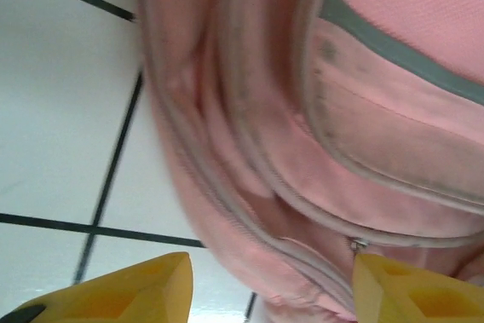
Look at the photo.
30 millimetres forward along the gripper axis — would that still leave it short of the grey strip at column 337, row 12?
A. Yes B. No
A
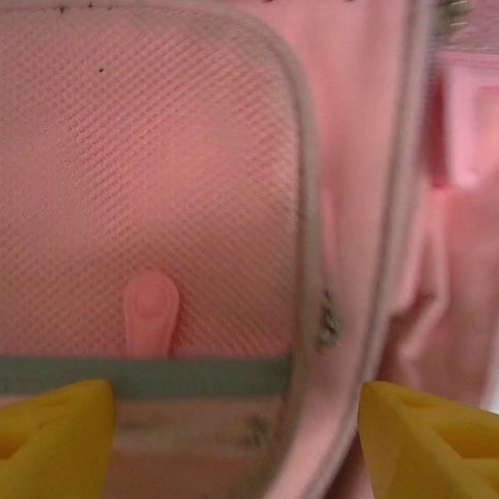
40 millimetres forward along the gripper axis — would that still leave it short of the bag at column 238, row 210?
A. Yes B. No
B
